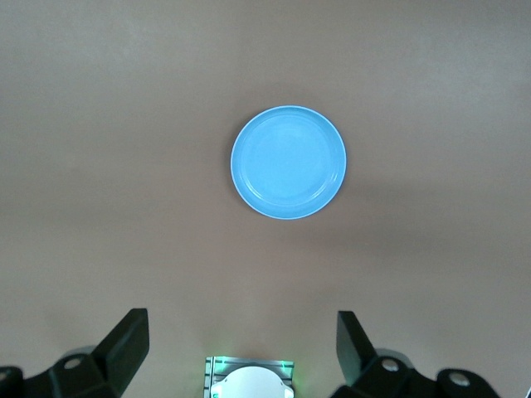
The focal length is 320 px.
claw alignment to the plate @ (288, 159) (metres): 0.051 right, then 0.084 up
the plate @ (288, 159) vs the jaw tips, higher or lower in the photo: higher
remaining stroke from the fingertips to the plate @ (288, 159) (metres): 0.419
